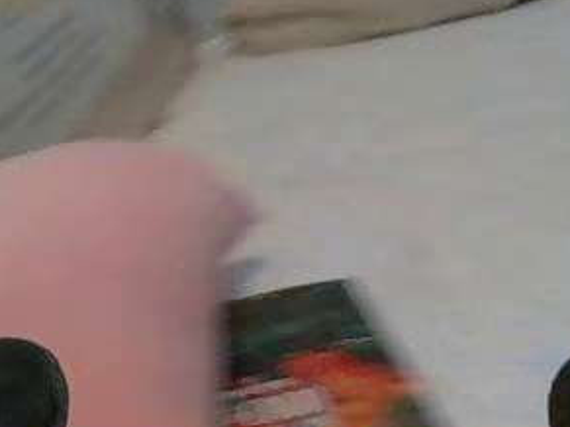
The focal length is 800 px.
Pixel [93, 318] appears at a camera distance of 38 cm.
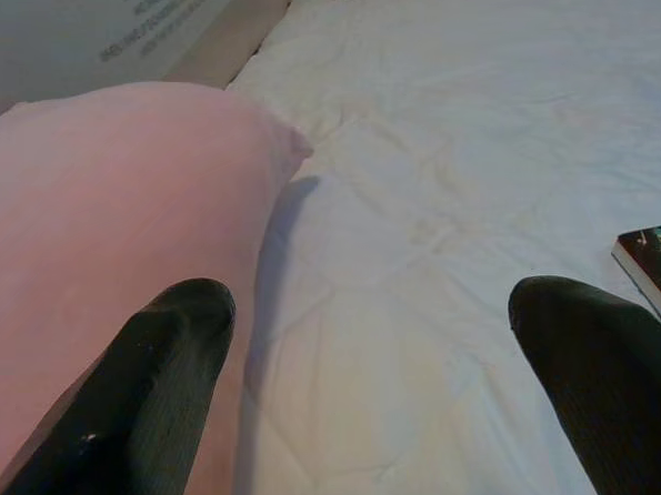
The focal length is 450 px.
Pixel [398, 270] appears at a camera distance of 35 cm.
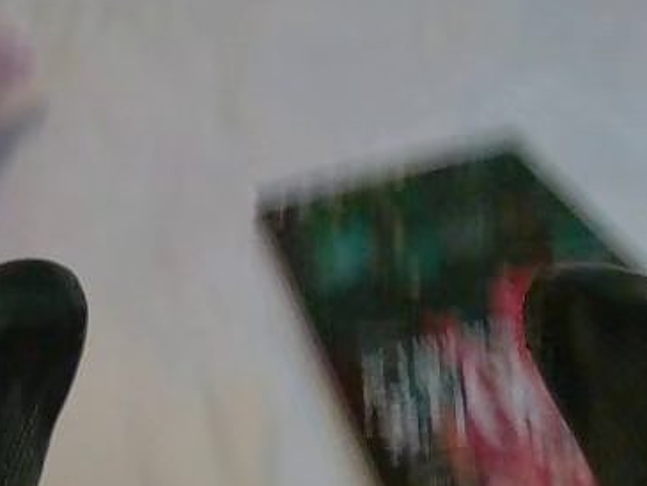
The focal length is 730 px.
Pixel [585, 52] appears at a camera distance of 48 cm.
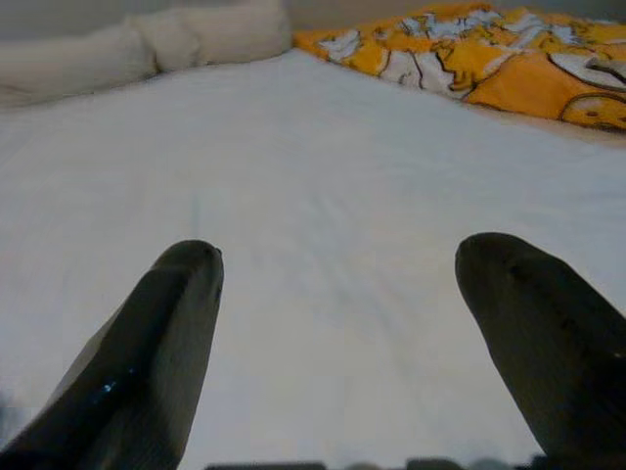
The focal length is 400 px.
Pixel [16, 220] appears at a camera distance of 51 cm.
